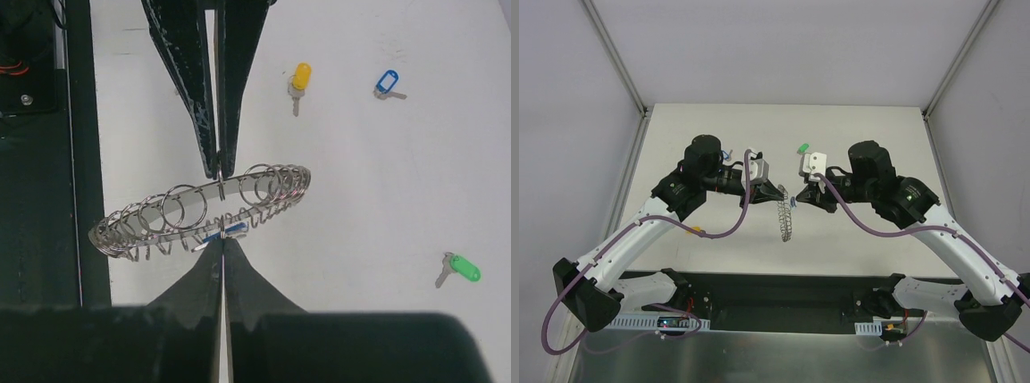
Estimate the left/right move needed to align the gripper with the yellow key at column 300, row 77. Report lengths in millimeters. My estimate is 110 mm to the right.
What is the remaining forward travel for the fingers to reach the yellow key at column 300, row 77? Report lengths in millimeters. Still 390 mm.
